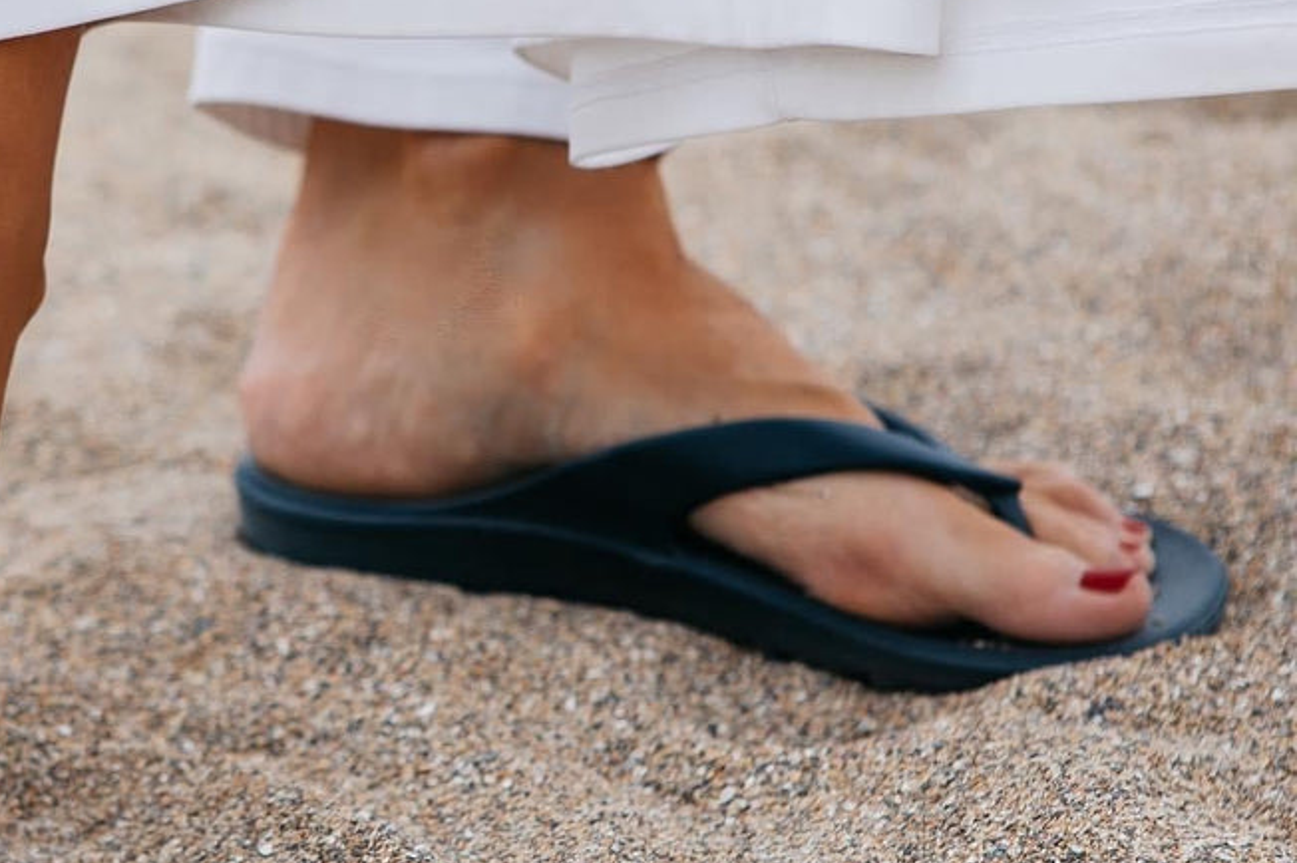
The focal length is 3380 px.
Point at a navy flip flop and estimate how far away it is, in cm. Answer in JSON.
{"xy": [693, 575], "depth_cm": 86.8}
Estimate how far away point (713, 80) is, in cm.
76.3
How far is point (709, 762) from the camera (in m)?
0.801
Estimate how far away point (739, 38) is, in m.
0.749
